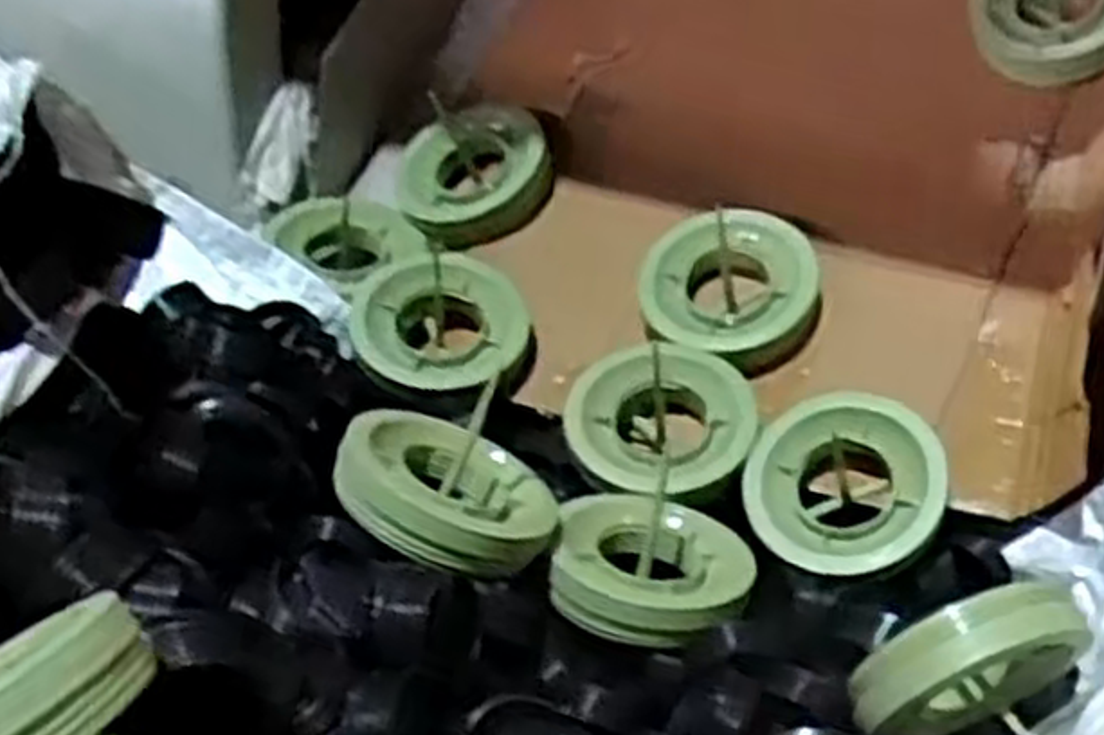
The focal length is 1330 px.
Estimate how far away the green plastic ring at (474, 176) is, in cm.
110.0
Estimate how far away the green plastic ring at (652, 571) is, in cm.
83.3
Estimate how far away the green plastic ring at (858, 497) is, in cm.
89.2
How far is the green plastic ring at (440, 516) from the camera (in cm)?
80.0
